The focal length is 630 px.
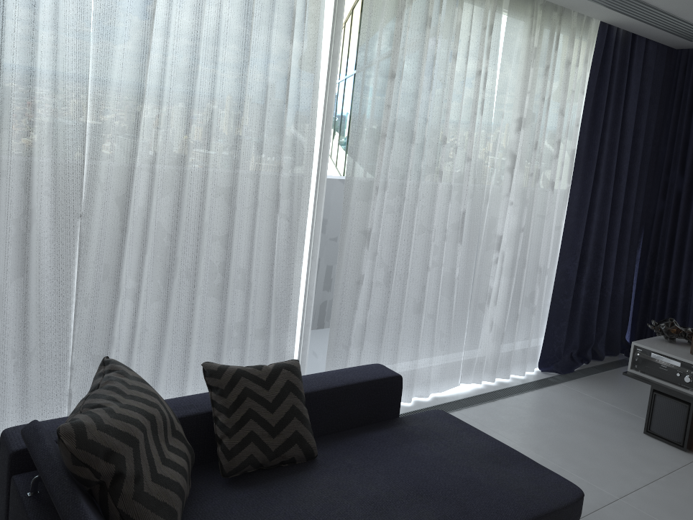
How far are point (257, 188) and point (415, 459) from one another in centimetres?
140

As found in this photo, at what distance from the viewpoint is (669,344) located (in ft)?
13.1

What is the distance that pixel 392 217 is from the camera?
3.56 metres

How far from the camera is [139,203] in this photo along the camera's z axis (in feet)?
9.00

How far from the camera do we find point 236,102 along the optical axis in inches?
112

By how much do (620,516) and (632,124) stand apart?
3.00 meters

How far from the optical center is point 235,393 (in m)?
2.37

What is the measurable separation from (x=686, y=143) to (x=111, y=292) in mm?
4481

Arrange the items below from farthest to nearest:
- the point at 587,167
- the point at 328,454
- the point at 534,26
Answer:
the point at 587,167 > the point at 534,26 > the point at 328,454

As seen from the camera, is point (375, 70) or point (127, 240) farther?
point (375, 70)

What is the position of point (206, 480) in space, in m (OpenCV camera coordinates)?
(-0.49, 0.77, 2.31)

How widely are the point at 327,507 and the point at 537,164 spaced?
9.46ft

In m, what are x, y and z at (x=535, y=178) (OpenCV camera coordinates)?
(1.29, -0.55, 4.27)

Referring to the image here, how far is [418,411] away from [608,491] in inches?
43.2

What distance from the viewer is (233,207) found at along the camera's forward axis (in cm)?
295

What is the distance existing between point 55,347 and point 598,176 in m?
3.81

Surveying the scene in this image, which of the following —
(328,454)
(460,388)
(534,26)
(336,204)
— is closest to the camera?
(328,454)

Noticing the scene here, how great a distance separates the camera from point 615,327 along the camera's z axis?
5.24 meters

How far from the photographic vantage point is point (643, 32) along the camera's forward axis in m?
4.49

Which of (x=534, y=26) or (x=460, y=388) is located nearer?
(x=534, y=26)

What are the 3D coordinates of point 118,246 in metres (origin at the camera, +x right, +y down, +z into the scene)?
(-0.95, -0.06, 2.67)

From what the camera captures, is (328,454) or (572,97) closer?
(328,454)

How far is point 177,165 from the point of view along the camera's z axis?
2760mm
